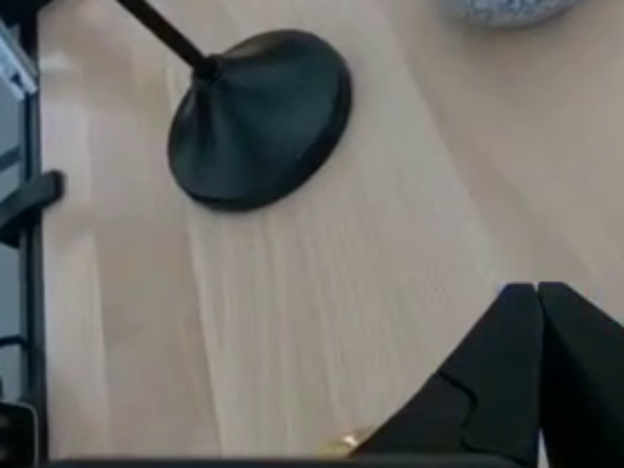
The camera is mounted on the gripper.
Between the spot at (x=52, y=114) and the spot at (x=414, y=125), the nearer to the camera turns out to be the spot at (x=414, y=125).
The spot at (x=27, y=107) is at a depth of 638 millimetres.
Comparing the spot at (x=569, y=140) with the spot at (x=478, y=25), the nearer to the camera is the spot at (x=569, y=140).
